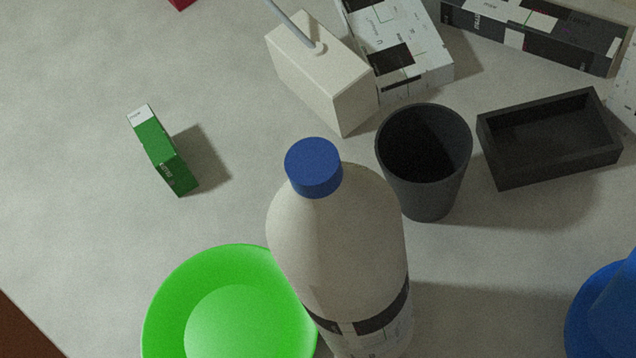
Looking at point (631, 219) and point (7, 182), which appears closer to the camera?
point (631, 219)

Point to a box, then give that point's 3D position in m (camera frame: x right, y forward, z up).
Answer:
(162, 150), at (-0.159, 0.659, 0.029)

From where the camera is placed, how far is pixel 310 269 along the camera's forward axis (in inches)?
15.19

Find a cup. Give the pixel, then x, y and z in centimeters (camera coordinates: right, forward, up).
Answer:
[424, 158], at (10.9, 65.5, 2.1)

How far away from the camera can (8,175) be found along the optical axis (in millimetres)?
766

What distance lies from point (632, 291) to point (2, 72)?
783 millimetres

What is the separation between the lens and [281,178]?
70.2cm

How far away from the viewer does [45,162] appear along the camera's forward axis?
30.16 inches

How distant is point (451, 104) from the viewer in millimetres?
711

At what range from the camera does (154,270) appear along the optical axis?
0.675 metres

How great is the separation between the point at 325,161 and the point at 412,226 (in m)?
0.328

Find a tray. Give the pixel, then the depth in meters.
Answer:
(548, 138), 0.669 meters

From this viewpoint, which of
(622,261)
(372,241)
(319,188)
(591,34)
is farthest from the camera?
(591,34)

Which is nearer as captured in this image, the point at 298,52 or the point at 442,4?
the point at 298,52

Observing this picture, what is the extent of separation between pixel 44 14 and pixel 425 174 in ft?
1.896

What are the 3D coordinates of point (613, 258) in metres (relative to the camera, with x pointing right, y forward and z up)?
(0.276, 0.603, -0.075)

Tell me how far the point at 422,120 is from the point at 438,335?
201mm

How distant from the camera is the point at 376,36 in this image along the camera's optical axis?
72.8 cm

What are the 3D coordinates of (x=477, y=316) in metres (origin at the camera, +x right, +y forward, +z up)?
(0.148, 0.598, -0.128)

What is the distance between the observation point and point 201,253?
65.3 centimetres
